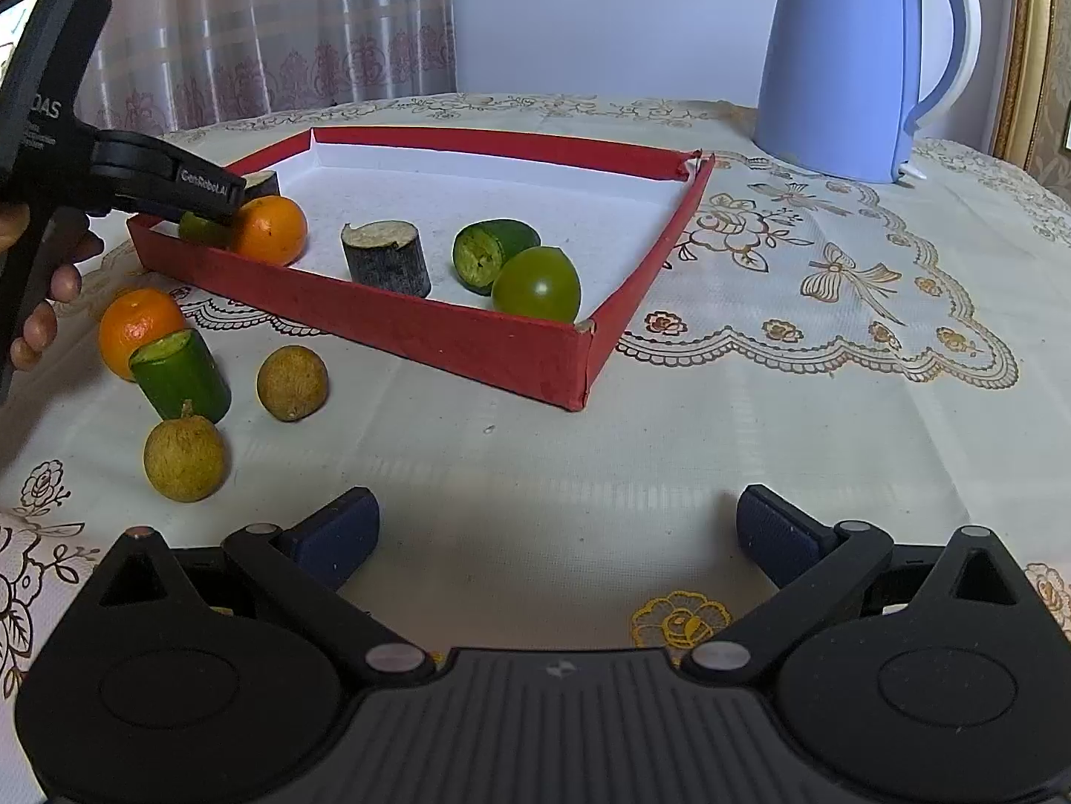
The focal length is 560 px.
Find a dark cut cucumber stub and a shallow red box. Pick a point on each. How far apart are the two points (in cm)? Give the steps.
Dark cut cucumber stub: pixel (483, 247), depth ≈ 23.6 cm
Shallow red box: pixel (528, 357), depth ≈ 18.2 cm
Offset across the image ≈ 5.3 cm
Depth offset = 23.6 - 18.2 = 5.4 cm
Total distance = √(offset across the image² + depth offset²) = √(5.3² + 5.4²) = 7.6 cm
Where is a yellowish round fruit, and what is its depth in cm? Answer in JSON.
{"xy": [293, 377], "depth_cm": 17.7}
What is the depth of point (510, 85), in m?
1.199
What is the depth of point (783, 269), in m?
0.273
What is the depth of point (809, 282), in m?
0.261
